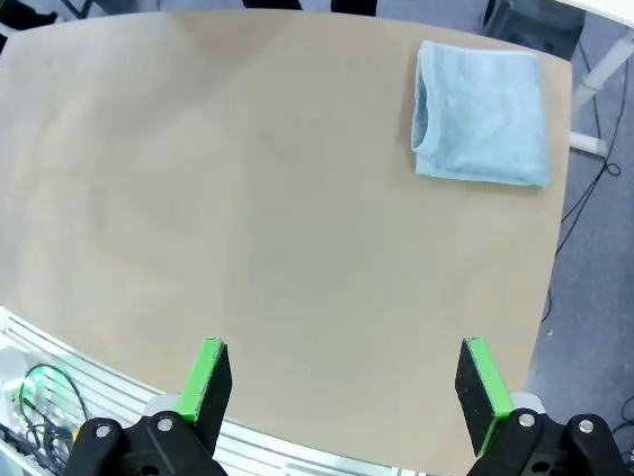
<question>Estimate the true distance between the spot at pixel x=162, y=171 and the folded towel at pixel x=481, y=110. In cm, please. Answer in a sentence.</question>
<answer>The direct distance between the spot at pixel x=162, y=171 and the folded towel at pixel x=481, y=110 works out to 45.2 cm.</answer>
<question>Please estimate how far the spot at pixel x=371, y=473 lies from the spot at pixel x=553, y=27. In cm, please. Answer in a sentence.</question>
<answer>The spot at pixel x=553, y=27 lies at a distance from the spot at pixel x=371, y=473 of about 120.4 cm.</answer>
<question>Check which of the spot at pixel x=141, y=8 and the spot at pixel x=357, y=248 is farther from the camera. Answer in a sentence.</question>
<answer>Of the spot at pixel x=141, y=8 and the spot at pixel x=357, y=248, the one sitting further away is the spot at pixel x=141, y=8.</answer>
